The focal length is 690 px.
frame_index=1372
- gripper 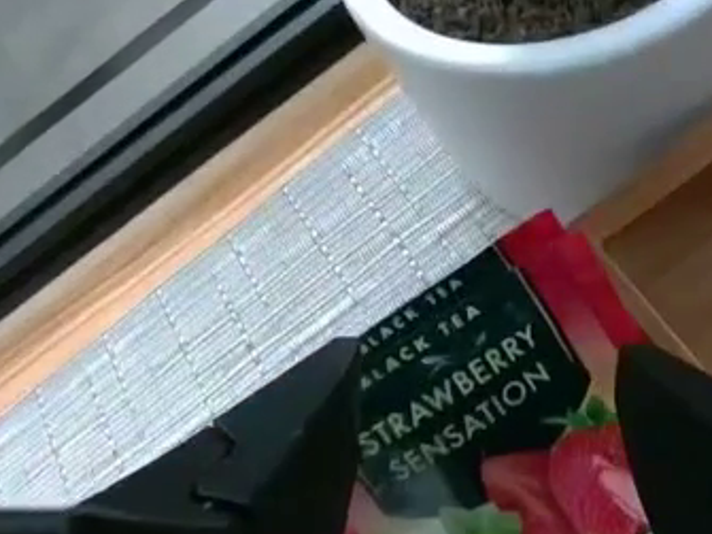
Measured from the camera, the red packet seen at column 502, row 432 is 12 cm away.
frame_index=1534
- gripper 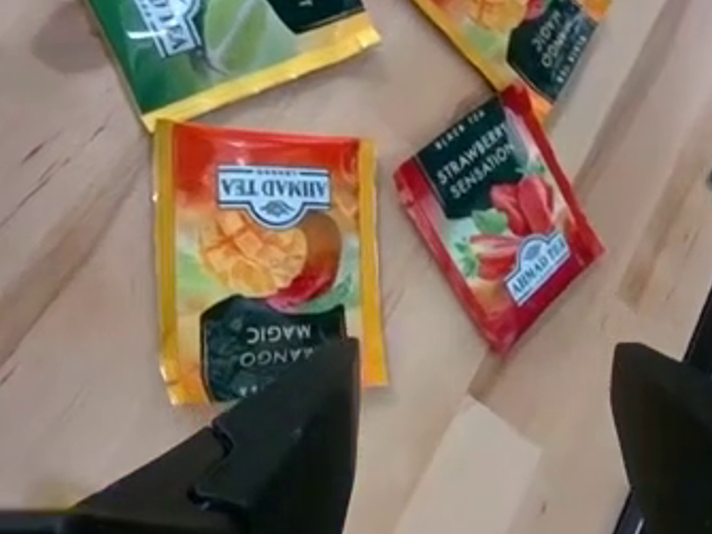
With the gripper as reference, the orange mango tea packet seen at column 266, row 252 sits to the left.
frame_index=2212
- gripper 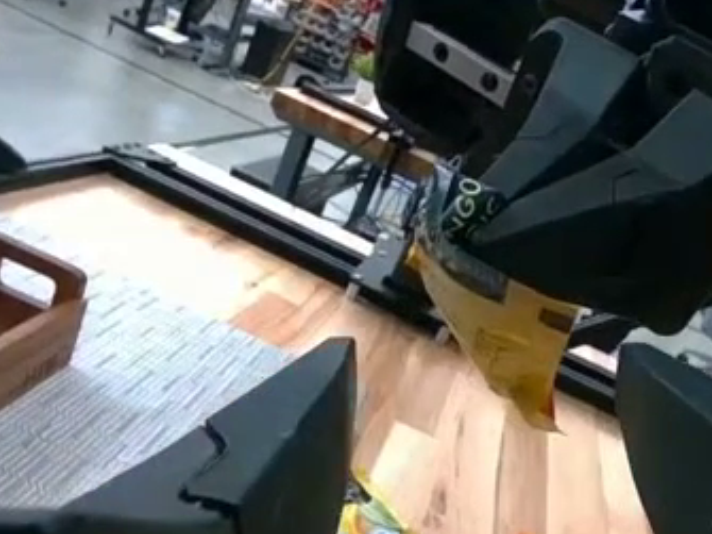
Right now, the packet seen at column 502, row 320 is 3 cm from the gripper tips.
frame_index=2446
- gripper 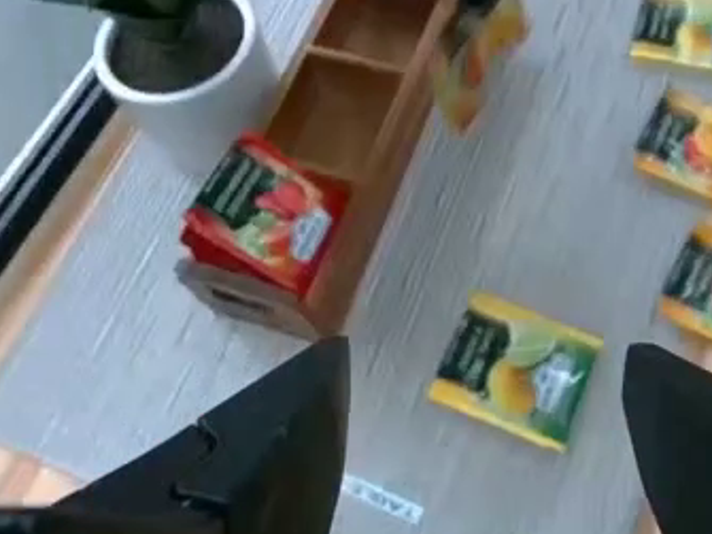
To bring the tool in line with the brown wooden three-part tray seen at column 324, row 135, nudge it left.
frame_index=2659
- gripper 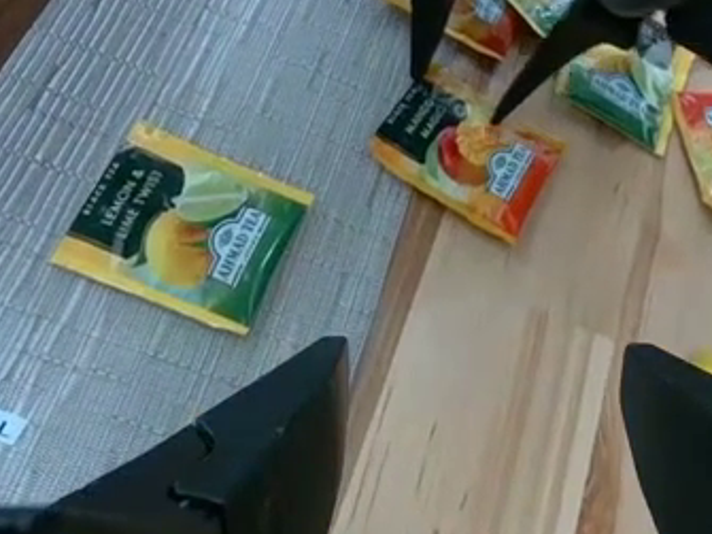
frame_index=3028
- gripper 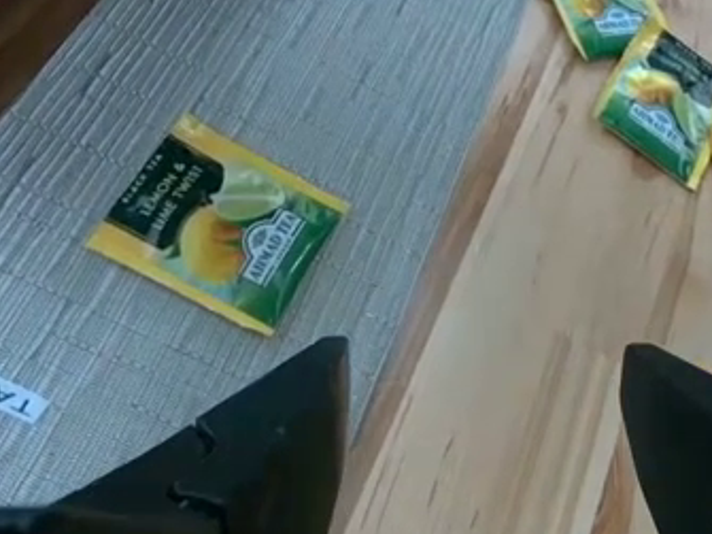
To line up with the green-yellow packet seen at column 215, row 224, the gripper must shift left.
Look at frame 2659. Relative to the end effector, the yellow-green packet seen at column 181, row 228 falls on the left.
